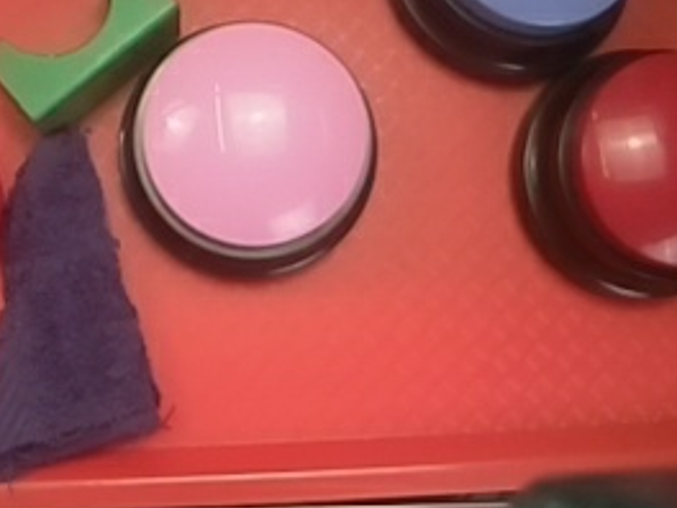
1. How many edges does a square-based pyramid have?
Eight edges
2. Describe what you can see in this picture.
A red tray holds three round domed buttons with black bases, a purple cloth and part of a green block with a curved cut-out.
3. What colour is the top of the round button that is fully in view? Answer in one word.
Pink
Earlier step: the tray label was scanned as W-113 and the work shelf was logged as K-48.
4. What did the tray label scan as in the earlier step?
The tray label scanned as W-113.
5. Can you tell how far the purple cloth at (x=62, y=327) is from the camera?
The camera's distance to the purple cloth at (x=62, y=327) comes out to 27 cm.
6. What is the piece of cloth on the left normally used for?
It is normally used for wiping or drying things.
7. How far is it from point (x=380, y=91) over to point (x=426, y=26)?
As the crow flies, point (x=380, y=91) to point (x=426, y=26) is 3 cm.
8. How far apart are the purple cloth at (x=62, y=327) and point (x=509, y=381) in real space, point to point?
As the crow flies, the purple cloth at (x=62, y=327) to point (x=509, y=381) is 16 cm.
